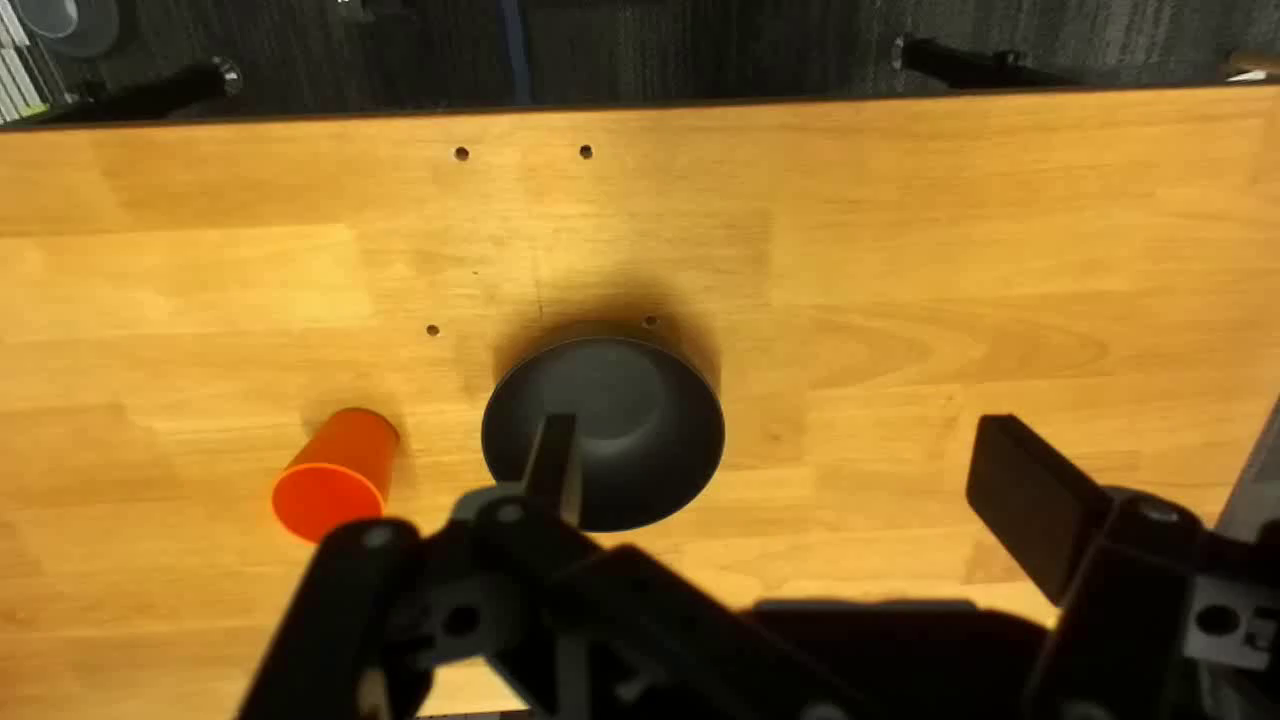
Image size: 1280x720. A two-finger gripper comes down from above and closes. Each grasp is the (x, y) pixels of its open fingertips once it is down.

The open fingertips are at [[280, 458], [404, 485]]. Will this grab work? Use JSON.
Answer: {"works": true}

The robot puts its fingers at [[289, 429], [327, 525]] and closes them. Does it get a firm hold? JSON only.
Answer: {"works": true}

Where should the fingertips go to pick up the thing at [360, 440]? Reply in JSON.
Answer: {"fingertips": [[279, 451], [399, 498]]}

